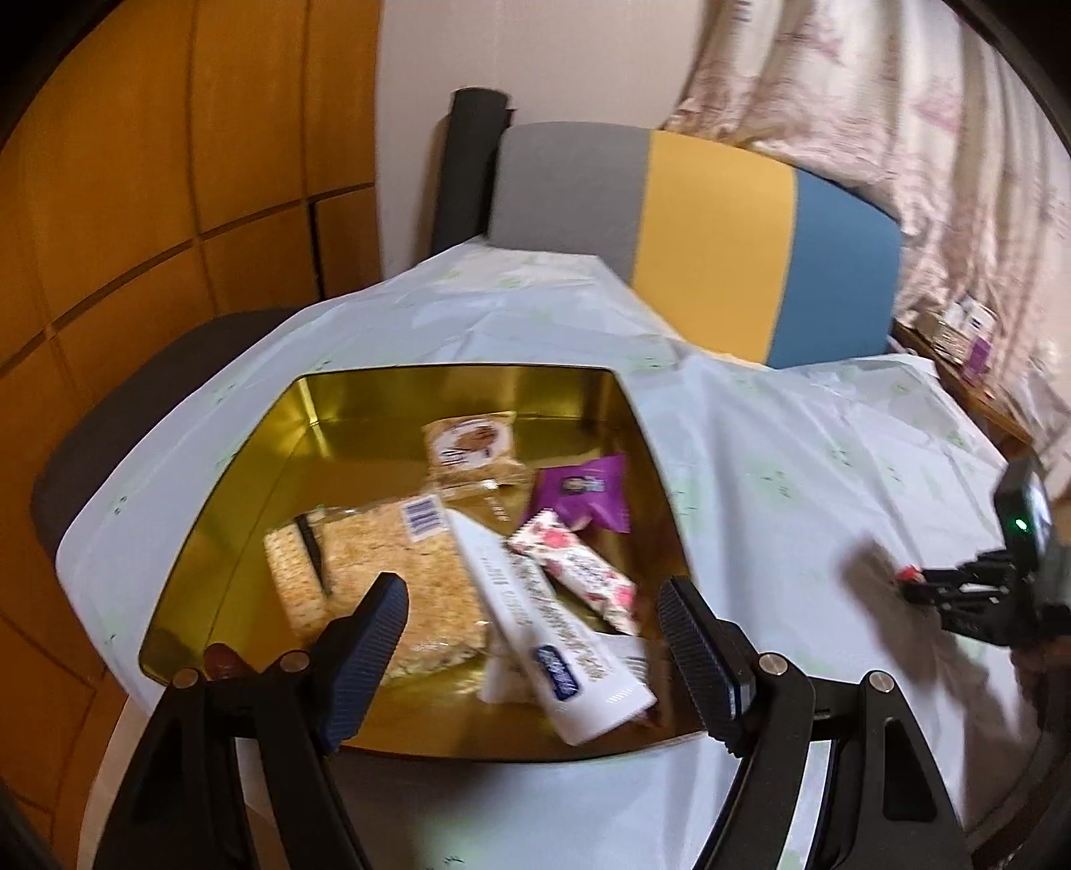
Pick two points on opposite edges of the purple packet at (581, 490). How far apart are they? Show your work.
Physical size ~ 5.4 cm
Edges: (533, 488), (623, 493)
Apparent size = sqrt((623 - 533)**2 + (493 - 488)**2) = 90 px
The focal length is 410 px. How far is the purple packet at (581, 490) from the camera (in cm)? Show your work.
Distance = focal length * physical size / apparent size = 410 * 5.4 / 90 = 24.6 cm
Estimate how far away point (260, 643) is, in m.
0.188
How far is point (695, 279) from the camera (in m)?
0.863
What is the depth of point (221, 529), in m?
0.214
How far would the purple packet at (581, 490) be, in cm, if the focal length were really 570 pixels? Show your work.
Distance = focal length * physical size / apparent size = 570 * 5.4 / 90 = 34.2 cm
